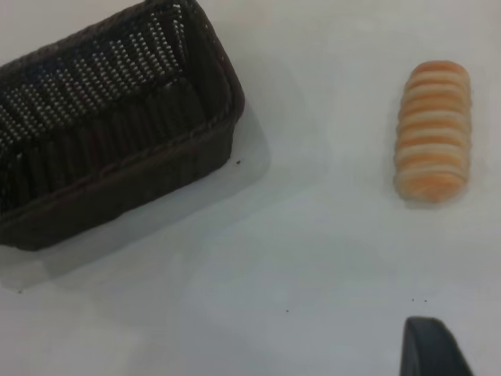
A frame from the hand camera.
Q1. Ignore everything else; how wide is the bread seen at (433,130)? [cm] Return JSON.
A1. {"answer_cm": 6.3}

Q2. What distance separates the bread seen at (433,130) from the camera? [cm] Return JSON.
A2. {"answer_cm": 47.6}

